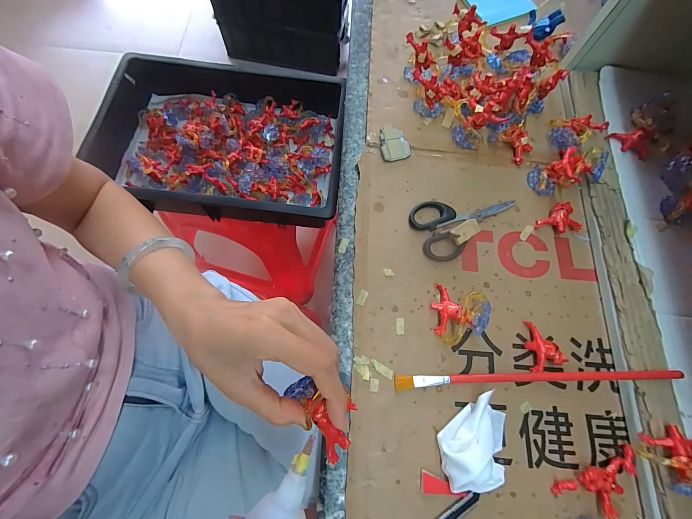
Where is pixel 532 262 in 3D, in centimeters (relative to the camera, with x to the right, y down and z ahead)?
(20.5, 0.3, 33.7)

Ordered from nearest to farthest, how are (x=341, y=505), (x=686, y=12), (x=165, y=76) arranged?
(x=341, y=505) → (x=686, y=12) → (x=165, y=76)

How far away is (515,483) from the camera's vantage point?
26.4 cm

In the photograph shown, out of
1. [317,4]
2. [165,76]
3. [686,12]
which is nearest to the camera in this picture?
[686,12]

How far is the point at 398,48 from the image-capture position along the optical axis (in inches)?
17.06

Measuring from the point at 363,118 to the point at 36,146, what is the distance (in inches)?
12.50

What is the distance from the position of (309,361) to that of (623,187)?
1.366 ft

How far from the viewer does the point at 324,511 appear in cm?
25.6

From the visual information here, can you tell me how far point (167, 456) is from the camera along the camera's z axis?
0.34 meters

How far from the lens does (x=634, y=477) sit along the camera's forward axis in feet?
0.89

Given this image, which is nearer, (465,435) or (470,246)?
(465,435)

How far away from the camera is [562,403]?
291mm

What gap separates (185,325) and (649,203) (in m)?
0.50

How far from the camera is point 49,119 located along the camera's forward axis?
0.782ft

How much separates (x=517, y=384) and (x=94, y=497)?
0.42m

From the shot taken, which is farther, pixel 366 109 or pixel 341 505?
pixel 366 109

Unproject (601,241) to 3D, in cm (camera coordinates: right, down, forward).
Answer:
(27.9, -2.0, 33.5)

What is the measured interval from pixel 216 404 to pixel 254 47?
64.19 inches

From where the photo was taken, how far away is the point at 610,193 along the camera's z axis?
0.36 m

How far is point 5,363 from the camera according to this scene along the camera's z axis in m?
0.20

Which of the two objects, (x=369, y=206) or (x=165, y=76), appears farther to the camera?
(x=165, y=76)

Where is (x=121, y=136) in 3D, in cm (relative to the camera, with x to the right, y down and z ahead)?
(-56.9, -31.1, 77.5)

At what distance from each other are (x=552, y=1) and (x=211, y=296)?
65.6 cm
